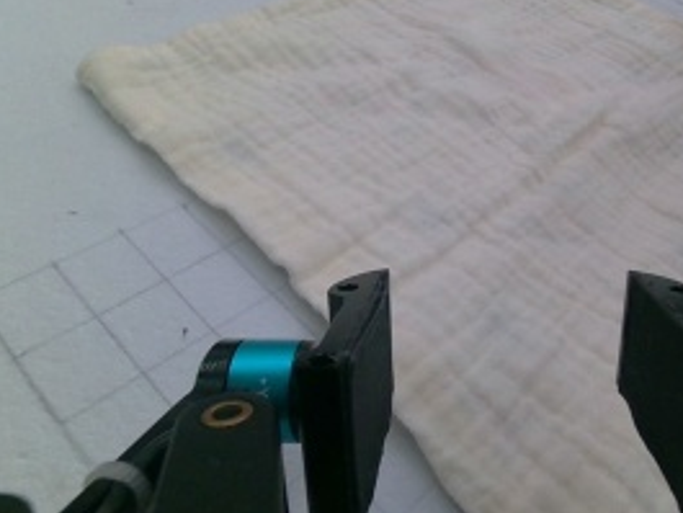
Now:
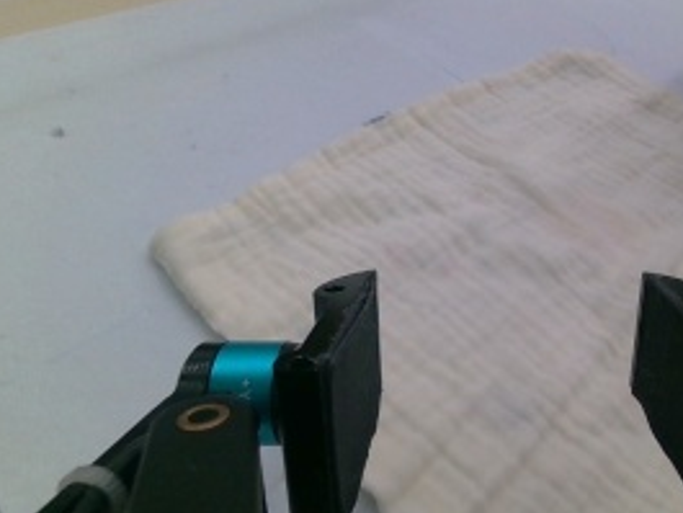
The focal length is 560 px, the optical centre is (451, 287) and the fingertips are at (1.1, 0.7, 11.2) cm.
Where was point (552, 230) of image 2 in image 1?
[488, 84]
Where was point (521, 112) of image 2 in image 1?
out of view
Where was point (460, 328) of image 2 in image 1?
[387, 152]
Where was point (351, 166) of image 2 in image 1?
[290, 22]
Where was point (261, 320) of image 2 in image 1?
[186, 131]
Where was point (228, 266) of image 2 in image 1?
[157, 93]
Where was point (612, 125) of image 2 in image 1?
[556, 8]
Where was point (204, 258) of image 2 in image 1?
[133, 82]
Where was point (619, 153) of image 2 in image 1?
[561, 30]
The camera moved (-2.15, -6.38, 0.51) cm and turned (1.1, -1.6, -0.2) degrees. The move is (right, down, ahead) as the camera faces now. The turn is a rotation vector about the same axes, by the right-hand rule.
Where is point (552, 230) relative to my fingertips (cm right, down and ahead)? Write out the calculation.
In image 1: (488, 84)
Lens distortion: small
With the camera's turn undone = (488, 84) rotated by (-1.1, 1.6, 0.2) degrees = (504, 96)
Disparity in y = 96 − 230 = -134 px
Pixels from centre = 96 − 287 = -191 px
Depth = (focal length × move down − pixels from centre × move ahead) ÷ disparity = (560 × (-6.38) − (-191) × 0.51) ÷ (-134) = (-3572.8 − (-97.41)) ÷ (-134) = -3475.39 ÷ (-134) = 25.9 cm
Right of the camera = (x − centre x) × depth ÷ focal length = (552 − 451) × 25.9 ÷ 560 = 4.7 cm
Down from the camera = (y − centre y) × depth ÷ focal length = (230 − 287) × 25.9 ÷ 560 = -2.6 cm
From the fingertips = (right, down, depth) − fingertips = (4.7, -2.6, 25.9) − (1.1, 0.7, 11.2) = (3.6, -3.3, 14.7) cm
Between the fingers? no
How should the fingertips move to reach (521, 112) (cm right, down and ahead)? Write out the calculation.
In image 1: out of view, so can't triangulate
Estimated depth ≈ 32.1 cm
Right of the camera = (x − centre x) × depth ÷ focal length = (521 − 451) × 32.1 ÷ 560 = 4.0 cm
Down from the camera = (y − centre y) × depth ÷ focal length = (112 − 287) × 32.1 ÷ 560 = -10.0 cm
From the fingertips = (right, down, depth) − fingertips = (4.0, -10.0, 32.1) − (1.1, 0.7, 11.2) = (2.9, -10.7, 20.9) cm
Between the fingers? no
